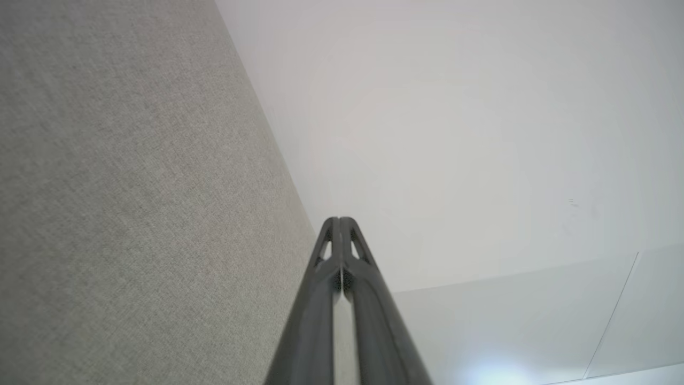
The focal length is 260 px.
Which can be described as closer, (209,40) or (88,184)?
(88,184)

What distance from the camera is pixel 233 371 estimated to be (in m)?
0.211

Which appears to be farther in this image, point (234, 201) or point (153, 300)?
point (234, 201)

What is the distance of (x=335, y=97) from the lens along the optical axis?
55.5 centimetres

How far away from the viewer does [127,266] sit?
151 mm

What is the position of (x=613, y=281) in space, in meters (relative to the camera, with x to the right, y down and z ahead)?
(0.775, 0.282, 0.712)

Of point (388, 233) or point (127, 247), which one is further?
point (388, 233)

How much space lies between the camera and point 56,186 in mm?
126

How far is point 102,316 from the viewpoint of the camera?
133 mm

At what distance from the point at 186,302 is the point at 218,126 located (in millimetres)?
165

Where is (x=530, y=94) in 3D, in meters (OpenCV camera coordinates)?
(0.357, -0.168, 0.488)

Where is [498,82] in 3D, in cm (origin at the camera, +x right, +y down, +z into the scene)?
(29.3, -18.9, 48.8)

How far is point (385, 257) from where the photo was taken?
0.771 metres

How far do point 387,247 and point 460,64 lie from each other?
1.610 ft

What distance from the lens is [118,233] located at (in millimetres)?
150

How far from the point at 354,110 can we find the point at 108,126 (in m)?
0.458

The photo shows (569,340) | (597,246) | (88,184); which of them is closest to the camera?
(88,184)

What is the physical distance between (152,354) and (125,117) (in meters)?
0.152

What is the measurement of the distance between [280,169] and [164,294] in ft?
0.826

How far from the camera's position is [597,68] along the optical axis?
0.445m

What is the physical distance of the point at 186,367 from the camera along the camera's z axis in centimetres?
17.3

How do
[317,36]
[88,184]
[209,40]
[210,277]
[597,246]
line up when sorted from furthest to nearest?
[597,246] → [317,36] → [209,40] → [210,277] → [88,184]

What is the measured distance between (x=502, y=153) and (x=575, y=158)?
14.9cm
